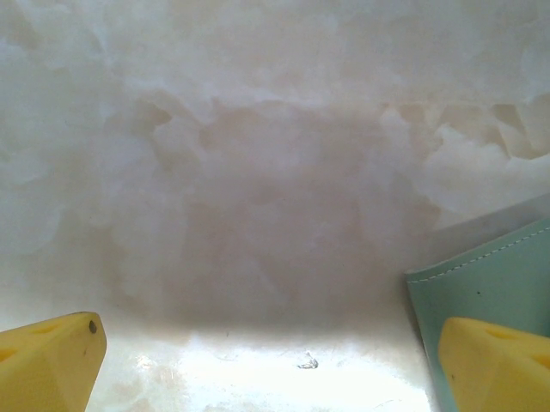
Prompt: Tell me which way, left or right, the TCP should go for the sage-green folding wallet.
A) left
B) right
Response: B) right

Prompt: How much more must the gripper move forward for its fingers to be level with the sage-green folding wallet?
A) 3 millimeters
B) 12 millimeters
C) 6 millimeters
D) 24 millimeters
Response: D) 24 millimeters

